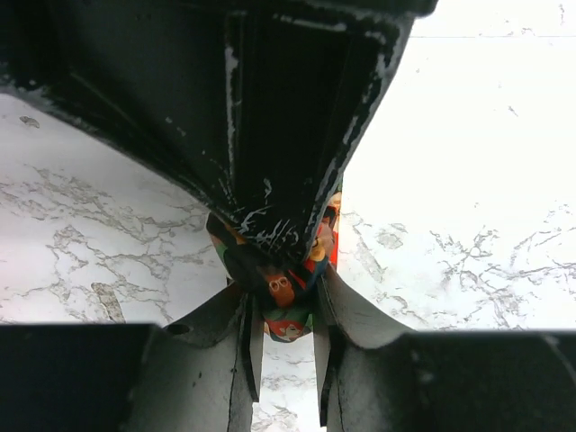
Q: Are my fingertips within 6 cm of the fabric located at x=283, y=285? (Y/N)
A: Y.
